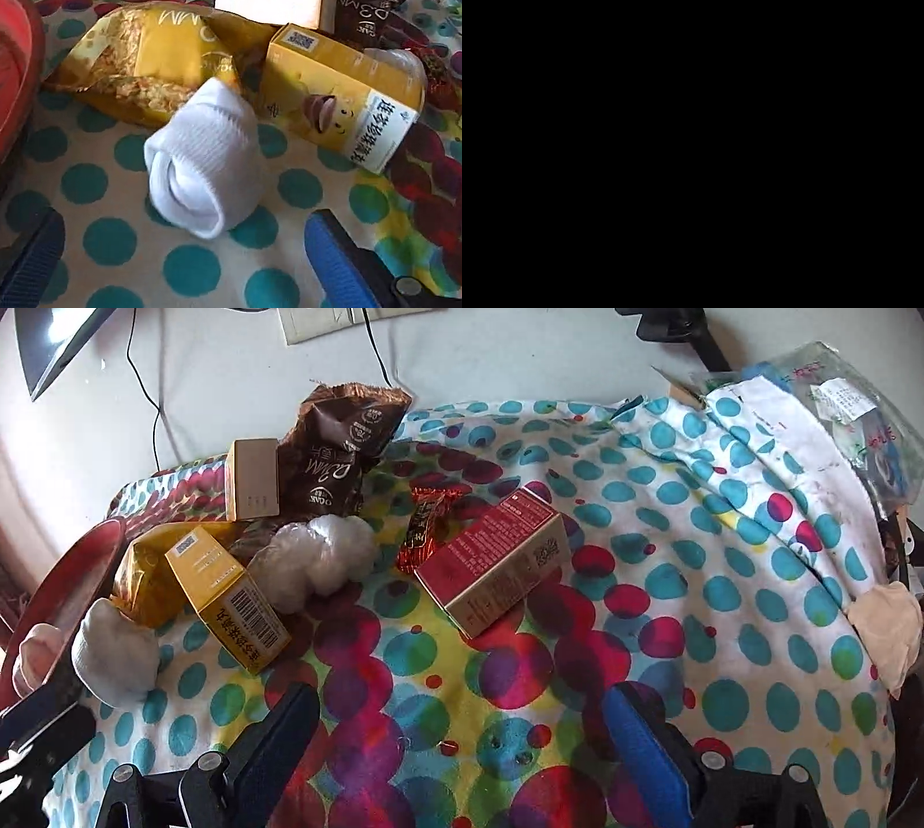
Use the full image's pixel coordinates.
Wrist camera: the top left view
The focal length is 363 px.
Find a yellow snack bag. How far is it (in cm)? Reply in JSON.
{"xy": [143, 64], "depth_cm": 18.9}
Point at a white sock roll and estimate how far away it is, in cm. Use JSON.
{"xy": [202, 163], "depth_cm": 12.3}
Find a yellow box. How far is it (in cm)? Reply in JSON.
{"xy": [343, 93], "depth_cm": 17.2}
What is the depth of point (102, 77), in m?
0.194
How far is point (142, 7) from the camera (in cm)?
20.0
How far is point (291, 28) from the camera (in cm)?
19.5
